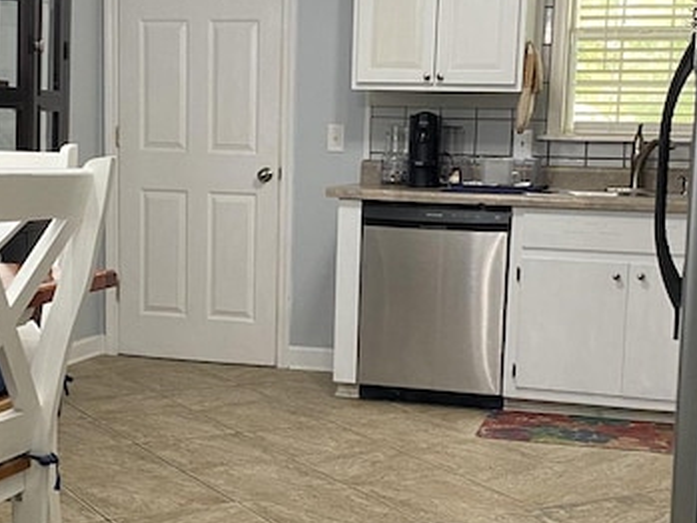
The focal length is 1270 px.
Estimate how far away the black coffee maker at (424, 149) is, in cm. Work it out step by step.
Endpoints: (426, 110), (423, 188)
Actual size: about 34.6 cm
Size in the image = sqrt((426 - 423)^2 + (188 - 110)^2) = 78 px
Distance from the camera = focal length * actual size / size in the image = 1270 * 34.6 / 78 = 563.4 cm
